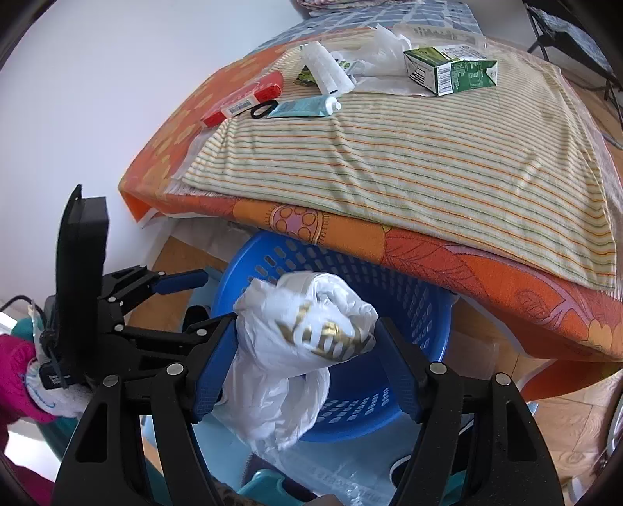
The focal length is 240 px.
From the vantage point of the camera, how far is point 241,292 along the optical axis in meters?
0.294

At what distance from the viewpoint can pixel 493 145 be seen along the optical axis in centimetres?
15.5

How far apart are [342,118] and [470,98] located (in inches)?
6.14

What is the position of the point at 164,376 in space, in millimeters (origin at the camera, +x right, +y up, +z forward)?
(-51, -43, 64)

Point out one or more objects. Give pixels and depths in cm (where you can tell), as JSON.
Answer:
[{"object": "bag", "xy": [300, 343], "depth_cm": 10.4}, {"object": "basket", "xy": [350, 405]}]

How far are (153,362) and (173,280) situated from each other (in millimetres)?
106

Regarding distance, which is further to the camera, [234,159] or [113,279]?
[234,159]

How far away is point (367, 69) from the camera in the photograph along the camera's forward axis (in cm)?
24.9

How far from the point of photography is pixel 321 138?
0.756ft

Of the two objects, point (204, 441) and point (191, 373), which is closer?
point (191, 373)

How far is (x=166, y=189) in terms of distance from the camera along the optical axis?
0.345 metres

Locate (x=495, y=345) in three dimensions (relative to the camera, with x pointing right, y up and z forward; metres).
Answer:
(0.342, -0.168, 0.322)

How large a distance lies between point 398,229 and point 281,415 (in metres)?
0.150

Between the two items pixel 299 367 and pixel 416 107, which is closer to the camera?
pixel 299 367

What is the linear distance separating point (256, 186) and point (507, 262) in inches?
9.33

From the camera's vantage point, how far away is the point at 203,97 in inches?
22.44

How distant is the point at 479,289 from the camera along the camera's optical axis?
0.429ft

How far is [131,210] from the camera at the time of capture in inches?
26.20
